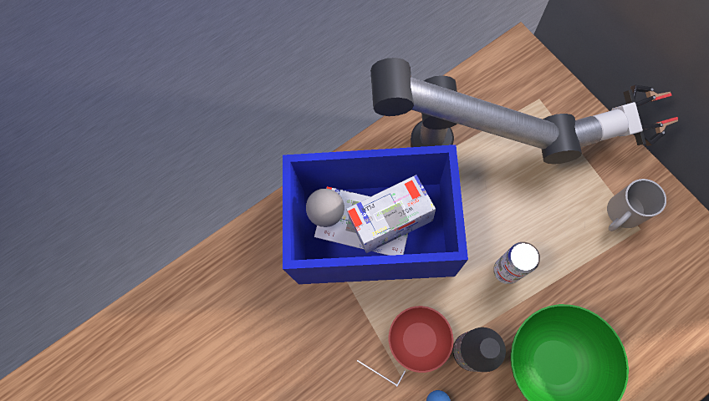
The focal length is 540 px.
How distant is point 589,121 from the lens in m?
0.96

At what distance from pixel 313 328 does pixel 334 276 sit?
11.9cm

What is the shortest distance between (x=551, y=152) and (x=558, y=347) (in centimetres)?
35.2

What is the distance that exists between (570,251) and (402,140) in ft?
1.29

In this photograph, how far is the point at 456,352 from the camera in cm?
93.6

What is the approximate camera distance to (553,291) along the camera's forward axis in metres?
1.00

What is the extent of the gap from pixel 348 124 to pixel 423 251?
1.02 metres

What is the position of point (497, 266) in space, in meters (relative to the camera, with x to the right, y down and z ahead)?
(0.261, 0.120, 0.978)

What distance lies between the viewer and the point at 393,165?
0.97m

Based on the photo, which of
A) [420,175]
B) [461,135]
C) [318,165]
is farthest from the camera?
[461,135]

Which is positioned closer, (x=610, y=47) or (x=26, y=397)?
(x=26, y=397)

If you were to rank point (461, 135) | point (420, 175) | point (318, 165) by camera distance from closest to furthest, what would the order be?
1. point (318, 165)
2. point (420, 175)
3. point (461, 135)

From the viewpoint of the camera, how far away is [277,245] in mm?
1061

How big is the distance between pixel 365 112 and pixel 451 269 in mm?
1136

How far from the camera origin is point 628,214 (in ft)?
3.16

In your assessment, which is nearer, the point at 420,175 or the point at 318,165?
the point at 318,165

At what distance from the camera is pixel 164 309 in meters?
1.03

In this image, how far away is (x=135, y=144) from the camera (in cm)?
199.1

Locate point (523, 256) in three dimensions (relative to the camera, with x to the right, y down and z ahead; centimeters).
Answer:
(28.2, 9.3, 89.3)

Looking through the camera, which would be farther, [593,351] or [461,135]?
[461,135]

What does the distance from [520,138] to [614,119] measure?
182 millimetres

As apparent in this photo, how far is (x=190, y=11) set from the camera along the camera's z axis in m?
2.15

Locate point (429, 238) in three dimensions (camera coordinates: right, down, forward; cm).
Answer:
(14.6, 7.4, 104.4)
